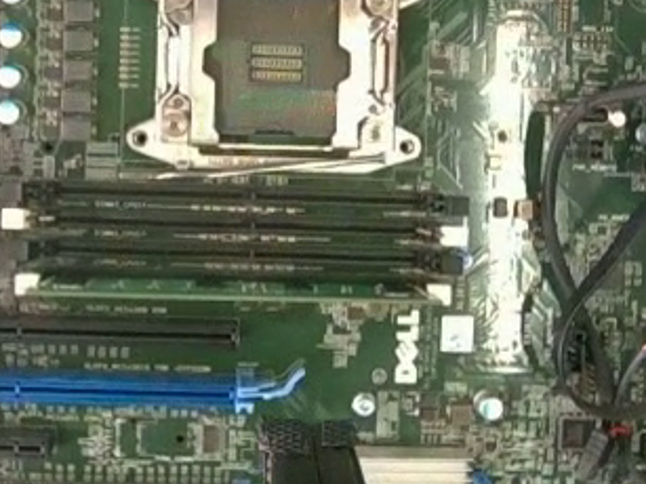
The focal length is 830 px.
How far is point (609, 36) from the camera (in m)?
0.299
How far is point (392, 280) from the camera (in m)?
0.292
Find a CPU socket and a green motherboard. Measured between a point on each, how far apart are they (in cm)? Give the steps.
CPU socket: pixel (278, 47), depth ≈ 29.2 cm
Green motherboard: pixel (221, 78), depth ≈ 29.1 cm
Difference in the image plane ≈ 2.3 cm
Depth difference = 29.2 − 29.1 = 0.1 cm
Straight-line distance = √(difference in the image plane² + depth difference²) = √(2.3² + 0.1²) = 2.3 cm
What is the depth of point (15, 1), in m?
0.286
